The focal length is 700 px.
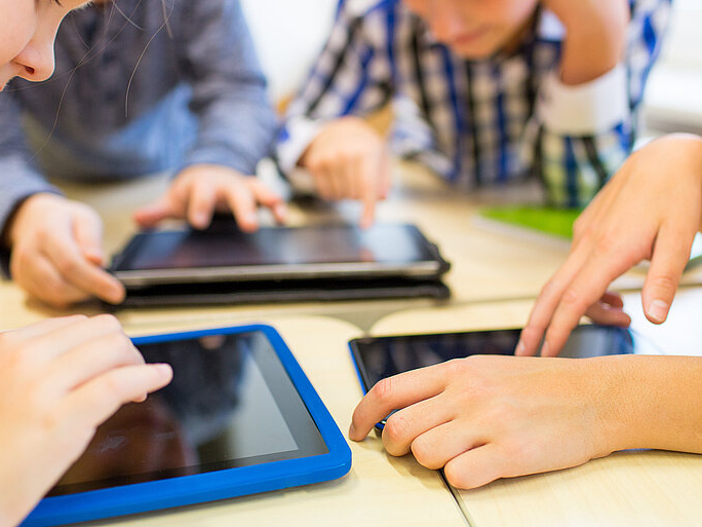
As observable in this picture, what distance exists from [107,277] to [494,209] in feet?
1.62

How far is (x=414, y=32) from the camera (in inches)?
41.2

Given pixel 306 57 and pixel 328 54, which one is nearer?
pixel 328 54

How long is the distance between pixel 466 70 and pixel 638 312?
0.57m

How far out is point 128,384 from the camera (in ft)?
1.07

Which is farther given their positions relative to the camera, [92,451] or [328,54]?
[328,54]

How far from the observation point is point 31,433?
0.99 feet

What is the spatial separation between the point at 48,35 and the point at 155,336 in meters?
0.22

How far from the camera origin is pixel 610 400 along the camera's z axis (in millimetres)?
400

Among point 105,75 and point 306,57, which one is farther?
point 306,57

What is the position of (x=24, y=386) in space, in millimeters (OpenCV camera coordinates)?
(-148, 56, 315)

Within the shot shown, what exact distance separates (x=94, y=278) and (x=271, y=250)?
0.17 m

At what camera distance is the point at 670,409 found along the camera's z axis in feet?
1.30

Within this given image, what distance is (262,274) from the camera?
0.62m

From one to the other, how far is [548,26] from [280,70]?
4.32 feet

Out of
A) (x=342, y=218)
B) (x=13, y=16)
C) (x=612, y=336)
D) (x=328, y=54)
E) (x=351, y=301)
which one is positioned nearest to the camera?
(x=13, y=16)

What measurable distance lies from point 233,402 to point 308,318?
18 centimetres

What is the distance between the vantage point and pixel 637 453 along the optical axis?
15.6 inches

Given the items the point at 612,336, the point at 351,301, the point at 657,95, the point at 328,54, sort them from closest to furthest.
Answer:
the point at 612,336
the point at 351,301
the point at 328,54
the point at 657,95

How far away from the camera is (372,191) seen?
2.72 feet

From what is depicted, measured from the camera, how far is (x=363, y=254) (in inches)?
26.2

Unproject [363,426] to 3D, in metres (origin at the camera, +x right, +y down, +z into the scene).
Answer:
(0.01, 0.09, 0.41)

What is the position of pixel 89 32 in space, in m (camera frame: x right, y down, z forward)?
(-0.30, -0.26, 0.80)
